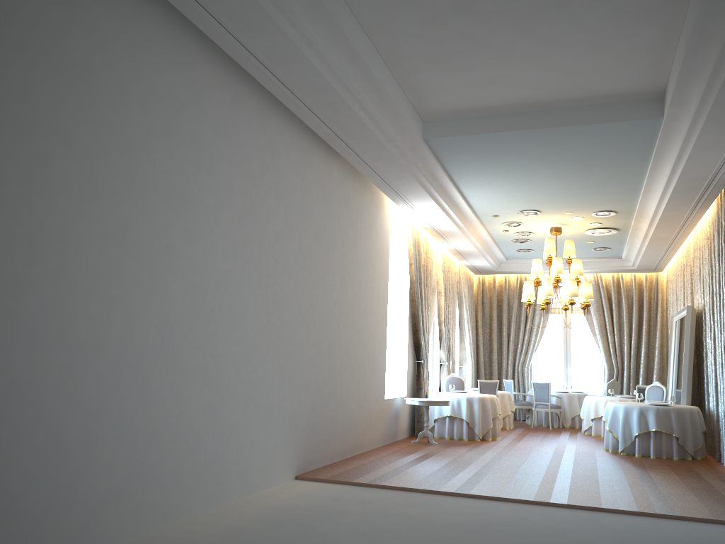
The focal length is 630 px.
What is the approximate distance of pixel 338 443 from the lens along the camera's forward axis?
865cm

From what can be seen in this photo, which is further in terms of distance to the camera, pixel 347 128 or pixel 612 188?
pixel 612 188

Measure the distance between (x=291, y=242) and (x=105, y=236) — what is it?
3028 millimetres

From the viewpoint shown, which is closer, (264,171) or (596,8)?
(596,8)

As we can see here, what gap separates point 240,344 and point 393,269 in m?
6.50

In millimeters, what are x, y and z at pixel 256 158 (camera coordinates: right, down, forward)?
(-1115, -1197, 6613)

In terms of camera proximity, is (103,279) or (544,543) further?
(544,543)

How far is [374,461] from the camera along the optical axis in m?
8.75

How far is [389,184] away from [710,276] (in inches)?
227

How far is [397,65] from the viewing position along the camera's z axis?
6848mm

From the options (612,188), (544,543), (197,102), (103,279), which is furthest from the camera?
(612,188)

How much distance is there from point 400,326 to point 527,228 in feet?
11.7

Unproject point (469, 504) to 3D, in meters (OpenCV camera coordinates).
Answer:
(1.08, 2.35, 6.35)

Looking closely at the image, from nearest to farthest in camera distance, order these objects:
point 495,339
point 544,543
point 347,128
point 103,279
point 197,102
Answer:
1. point 103,279
2. point 544,543
3. point 197,102
4. point 347,128
5. point 495,339

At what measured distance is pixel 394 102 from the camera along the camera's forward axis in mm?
7104

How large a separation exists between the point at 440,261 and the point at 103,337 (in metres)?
10.5

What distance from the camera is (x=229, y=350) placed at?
6058 mm

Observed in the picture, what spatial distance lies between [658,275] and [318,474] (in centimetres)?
1273

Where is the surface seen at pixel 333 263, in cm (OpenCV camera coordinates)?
(-40, -12, 858)

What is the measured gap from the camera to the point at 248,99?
6.46 meters

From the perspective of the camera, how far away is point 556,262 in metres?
12.4

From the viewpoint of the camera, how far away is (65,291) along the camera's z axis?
4.16 meters

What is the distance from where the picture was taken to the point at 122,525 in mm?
4635
